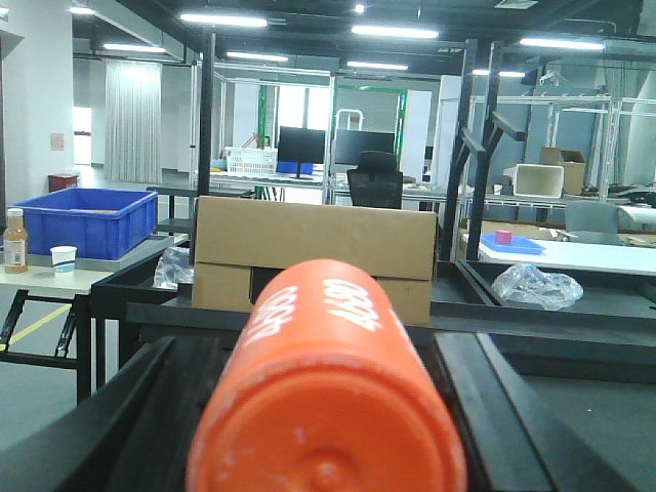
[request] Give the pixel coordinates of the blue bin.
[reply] (88, 220)
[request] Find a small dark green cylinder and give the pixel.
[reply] can't see any small dark green cylinder
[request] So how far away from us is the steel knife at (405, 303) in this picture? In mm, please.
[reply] not in frame
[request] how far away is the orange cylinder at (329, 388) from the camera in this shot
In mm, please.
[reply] 77 mm
